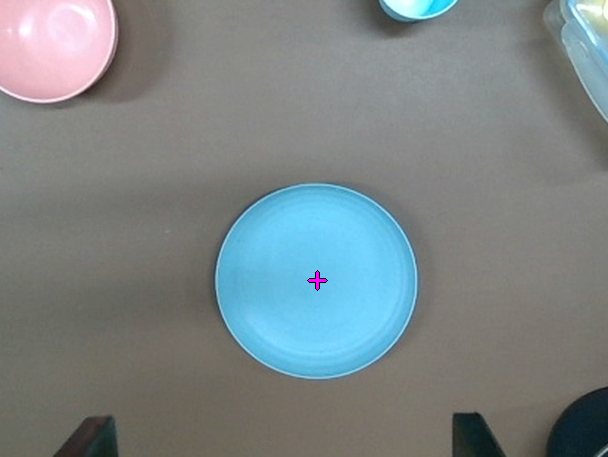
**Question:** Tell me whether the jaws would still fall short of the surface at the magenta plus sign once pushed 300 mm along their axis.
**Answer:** Yes

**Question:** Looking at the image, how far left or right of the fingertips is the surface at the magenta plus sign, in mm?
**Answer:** Right by 7 mm

